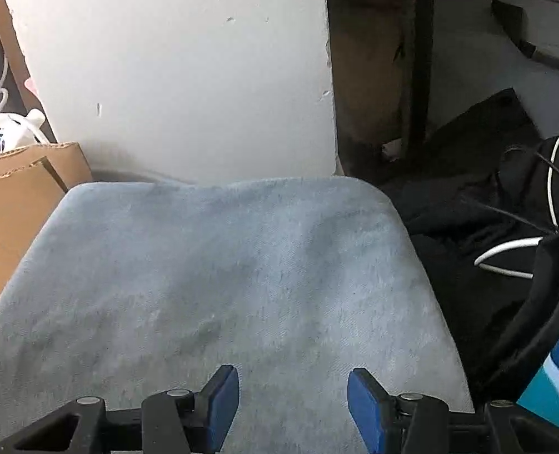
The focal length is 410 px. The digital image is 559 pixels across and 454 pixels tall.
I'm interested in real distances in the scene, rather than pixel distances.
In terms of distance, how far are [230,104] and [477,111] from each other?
30.2cm

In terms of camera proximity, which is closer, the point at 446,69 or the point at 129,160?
the point at 129,160

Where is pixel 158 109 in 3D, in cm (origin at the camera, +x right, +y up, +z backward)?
(-9.3, 9.3, -30.4)

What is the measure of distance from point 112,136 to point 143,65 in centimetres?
6.6

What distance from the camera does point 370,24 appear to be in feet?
1.732

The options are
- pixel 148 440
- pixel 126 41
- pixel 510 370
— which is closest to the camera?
pixel 148 440

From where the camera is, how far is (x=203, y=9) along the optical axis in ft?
0.846

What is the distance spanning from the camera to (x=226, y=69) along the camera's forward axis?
28.8 centimetres

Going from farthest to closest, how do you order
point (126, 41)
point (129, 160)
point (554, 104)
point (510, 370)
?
point (554, 104) → point (129, 160) → point (126, 41) → point (510, 370)

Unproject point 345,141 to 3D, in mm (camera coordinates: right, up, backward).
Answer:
(93, 124, -581)

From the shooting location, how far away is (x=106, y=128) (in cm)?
30.8

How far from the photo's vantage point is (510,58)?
403mm

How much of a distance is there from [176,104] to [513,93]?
1.208 ft

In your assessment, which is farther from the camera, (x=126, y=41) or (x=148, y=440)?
(x=126, y=41)

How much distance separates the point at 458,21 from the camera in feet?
1.347

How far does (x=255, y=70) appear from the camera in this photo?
0.954ft

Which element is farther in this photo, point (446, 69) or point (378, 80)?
point (378, 80)

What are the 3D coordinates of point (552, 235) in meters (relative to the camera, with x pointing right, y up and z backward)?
(0.135, -0.001, -0.173)

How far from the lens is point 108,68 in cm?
27.8

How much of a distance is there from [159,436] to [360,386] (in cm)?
6.0

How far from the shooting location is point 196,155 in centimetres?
33.2

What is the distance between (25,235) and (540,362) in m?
0.421

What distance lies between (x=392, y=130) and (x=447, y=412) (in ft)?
1.735
